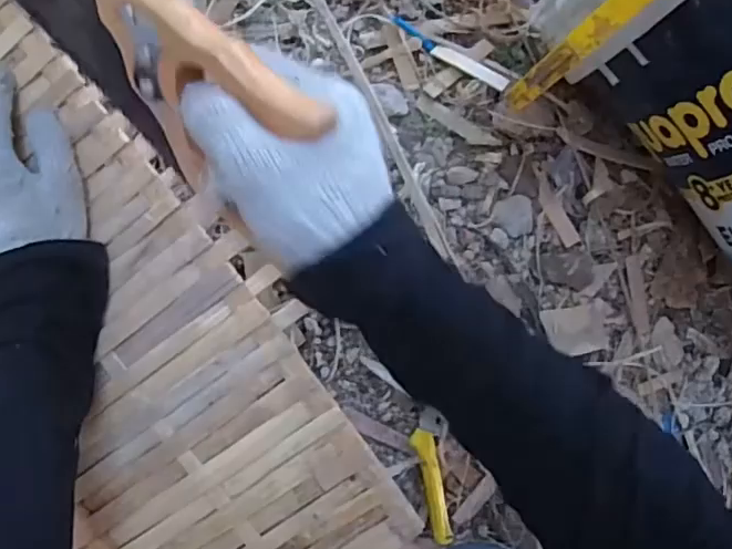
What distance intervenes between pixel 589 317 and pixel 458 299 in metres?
0.283

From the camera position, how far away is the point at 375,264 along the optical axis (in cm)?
31.1

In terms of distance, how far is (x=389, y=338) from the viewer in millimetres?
326

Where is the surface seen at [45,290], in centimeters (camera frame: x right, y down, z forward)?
(-19.7, 0.6, 38.8)

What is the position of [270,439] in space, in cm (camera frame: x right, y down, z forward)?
(-6.6, 11.5, 46.5)

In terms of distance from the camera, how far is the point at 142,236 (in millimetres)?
455

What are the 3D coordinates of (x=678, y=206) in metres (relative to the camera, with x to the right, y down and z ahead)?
(0.284, -0.068, 0.565)

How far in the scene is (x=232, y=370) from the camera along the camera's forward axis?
0.460m

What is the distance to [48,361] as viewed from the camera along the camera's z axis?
369mm

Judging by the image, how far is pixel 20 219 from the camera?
0.401 meters

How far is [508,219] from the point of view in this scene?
561 millimetres

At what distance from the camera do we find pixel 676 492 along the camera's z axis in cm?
29.1

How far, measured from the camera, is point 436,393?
1.075ft
